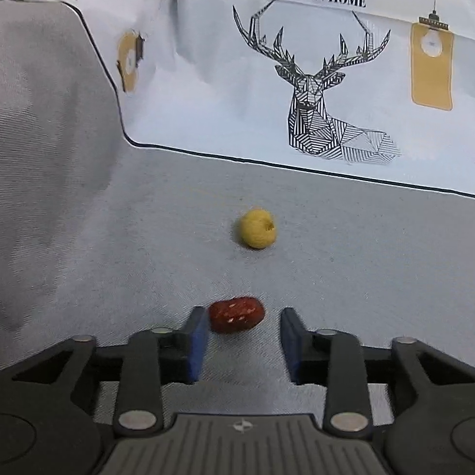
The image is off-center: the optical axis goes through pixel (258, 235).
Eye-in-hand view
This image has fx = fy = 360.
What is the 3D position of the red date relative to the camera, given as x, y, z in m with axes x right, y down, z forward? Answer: (-0.005, 0.049, 0.200)
